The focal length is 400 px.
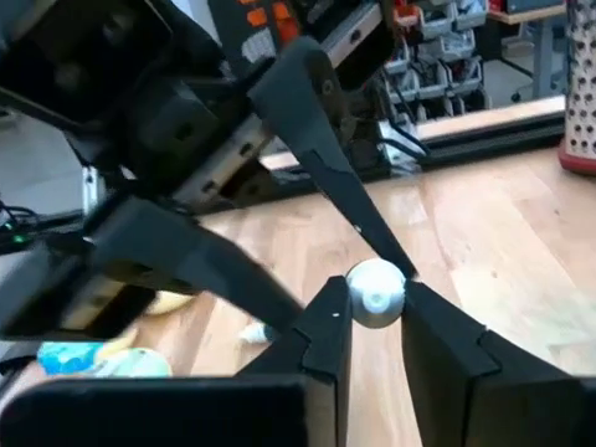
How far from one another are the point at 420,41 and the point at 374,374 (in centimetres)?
200.6

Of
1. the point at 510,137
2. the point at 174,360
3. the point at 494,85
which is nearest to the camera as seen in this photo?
the point at 174,360

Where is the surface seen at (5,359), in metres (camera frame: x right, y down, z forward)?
(-0.291, 0.136, 0.424)

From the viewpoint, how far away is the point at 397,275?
0.342 ft

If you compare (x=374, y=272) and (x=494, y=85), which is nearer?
(x=374, y=272)

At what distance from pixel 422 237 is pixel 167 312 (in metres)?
0.28

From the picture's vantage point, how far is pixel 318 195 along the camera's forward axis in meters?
0.56

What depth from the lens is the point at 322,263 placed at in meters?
0.43

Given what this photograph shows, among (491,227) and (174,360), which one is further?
(491,227)

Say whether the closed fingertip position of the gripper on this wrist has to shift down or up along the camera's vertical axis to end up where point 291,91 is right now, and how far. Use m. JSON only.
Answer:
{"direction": "up", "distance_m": 0.061}

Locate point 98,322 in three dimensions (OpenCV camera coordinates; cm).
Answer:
(-7.9, 4.0, 16.7)

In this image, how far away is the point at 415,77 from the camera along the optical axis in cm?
204.1

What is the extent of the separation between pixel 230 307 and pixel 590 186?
40.4 cm

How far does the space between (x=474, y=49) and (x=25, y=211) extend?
1921 millimetres

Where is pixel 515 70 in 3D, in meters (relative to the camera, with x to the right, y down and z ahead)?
(1.699, -1.197, 2.986)

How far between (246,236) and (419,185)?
231 mm

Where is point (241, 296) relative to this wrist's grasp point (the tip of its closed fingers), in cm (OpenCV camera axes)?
(-3.8, 0.4, 2.2)

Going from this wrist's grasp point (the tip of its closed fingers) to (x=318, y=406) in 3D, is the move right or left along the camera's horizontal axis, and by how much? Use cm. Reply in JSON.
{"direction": "left", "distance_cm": 1.8}

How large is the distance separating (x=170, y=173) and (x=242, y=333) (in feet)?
0.77

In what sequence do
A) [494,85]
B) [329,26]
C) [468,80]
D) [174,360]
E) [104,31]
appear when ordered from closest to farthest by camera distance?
[104,31]
[329,26]
[174,360]
[468,80]
[494,85]

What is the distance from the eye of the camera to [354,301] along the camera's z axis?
0.10 m

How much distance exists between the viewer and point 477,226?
0.41 m

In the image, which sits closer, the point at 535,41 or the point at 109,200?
the point at 109,200

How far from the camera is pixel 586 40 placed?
0.36m

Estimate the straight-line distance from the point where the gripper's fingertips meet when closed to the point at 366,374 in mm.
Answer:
210

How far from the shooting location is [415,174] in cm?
53.5

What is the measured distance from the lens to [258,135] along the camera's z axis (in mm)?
151
